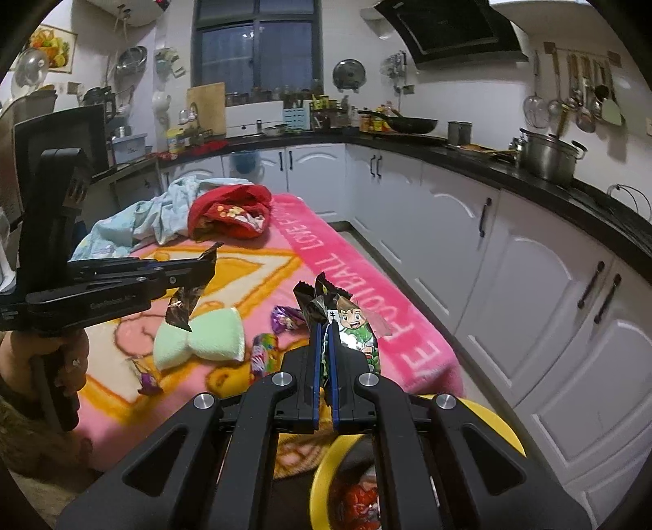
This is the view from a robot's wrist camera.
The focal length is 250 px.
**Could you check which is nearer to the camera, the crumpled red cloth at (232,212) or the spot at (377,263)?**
The crumpled red cloth at (232,212).

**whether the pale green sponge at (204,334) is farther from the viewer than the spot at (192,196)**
No.

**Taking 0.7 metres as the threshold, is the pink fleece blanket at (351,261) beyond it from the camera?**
No.

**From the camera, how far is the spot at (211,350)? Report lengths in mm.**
268 millimetres.

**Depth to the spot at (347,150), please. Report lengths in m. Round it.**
1.56 metres.

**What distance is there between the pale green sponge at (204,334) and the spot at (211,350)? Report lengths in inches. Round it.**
1 inch.

